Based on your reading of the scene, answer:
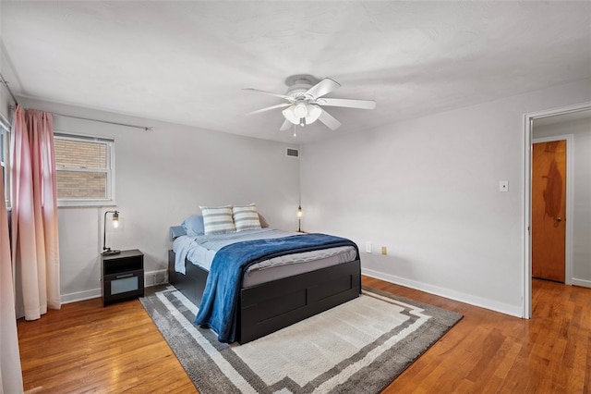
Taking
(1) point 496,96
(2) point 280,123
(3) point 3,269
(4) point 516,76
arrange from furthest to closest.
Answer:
1. (2) point 280,123
2. (1) point 496,96
3. (4) point 516,76
4. (3) point 3,269

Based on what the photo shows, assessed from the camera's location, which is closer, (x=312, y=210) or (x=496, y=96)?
(x=496, y=96)

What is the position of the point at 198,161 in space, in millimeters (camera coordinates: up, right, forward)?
(561, -1539, 4160)

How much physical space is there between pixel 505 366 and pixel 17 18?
403 cm

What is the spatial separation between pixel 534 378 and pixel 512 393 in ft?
0.94

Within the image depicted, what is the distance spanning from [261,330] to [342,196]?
9.26 feet

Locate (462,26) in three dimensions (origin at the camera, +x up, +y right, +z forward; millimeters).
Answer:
(1076, 1053, 1664)

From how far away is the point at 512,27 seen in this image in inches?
65.7

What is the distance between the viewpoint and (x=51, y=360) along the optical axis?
204 centimetres

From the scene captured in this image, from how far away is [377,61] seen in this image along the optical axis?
6.86 ft

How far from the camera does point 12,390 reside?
1479 mm

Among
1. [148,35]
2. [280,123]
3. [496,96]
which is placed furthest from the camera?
[280,123]

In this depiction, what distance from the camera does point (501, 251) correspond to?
115 inches

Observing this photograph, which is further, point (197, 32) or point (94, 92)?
point (94, 92)

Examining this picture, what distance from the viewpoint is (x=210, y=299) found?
2.46m

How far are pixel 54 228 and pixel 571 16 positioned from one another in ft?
15.5

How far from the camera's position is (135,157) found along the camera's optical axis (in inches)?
142

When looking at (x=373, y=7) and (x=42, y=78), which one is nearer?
(x=373, y=7)

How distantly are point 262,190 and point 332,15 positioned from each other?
3.62 m

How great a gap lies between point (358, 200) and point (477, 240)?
174 cm

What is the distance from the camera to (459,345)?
7.34 ft

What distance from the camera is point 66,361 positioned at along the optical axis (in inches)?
79.8

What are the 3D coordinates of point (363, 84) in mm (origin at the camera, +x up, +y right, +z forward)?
(1072, 649, 2518)
